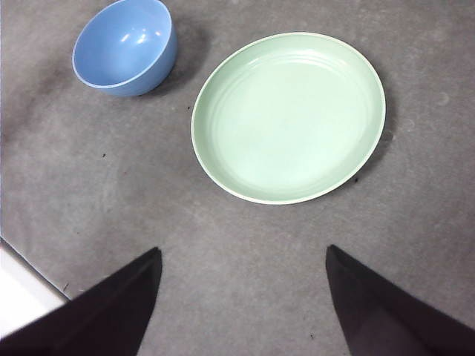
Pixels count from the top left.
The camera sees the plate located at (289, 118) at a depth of 0.37 m.
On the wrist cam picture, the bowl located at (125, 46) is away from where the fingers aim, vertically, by 0.07 m up.
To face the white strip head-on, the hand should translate 0.26 m to the left and 0.19 m down.
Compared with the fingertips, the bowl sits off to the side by 0.16 m to the left.
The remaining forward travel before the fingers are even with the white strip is 0.20 m.
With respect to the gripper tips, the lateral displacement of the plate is 0.05 m to the right.
